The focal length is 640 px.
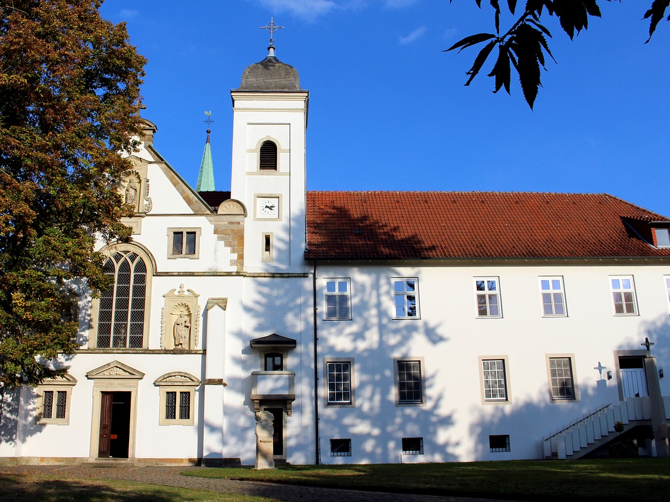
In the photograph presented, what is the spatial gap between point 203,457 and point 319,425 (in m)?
4.11

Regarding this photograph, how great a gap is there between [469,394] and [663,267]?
30.6ft

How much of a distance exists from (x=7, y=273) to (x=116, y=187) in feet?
15.1

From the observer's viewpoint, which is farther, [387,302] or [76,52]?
[387,302]

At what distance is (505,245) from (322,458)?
35.3ft

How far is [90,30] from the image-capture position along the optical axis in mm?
18351

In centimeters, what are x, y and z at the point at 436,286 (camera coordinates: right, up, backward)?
(384, -134, -2421)

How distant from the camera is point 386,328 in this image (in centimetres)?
2358

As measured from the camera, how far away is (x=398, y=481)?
14.1m

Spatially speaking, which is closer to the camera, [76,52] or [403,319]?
[76,52]

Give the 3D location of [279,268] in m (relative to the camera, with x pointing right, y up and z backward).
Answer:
(-2.10, -0.65, -24.02)

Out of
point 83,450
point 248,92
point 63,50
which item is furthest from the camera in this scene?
point 248,92

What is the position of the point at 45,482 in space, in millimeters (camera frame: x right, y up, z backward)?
(-6681, -5337, -14486)

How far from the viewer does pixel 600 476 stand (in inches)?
559

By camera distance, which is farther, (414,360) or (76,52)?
(414,360)

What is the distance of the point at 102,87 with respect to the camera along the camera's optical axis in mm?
20250

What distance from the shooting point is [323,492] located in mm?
12928

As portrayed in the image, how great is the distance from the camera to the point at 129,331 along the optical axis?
74.6ft

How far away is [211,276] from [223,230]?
182 cm

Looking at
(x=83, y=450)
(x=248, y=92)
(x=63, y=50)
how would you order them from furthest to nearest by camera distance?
1. (x=248, y=92)
2. (x=83, y=450)
3. (x=63, y=50)

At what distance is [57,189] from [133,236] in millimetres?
6360

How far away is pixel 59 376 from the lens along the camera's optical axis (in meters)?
20.2

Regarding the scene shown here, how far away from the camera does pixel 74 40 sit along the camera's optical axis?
1724cm
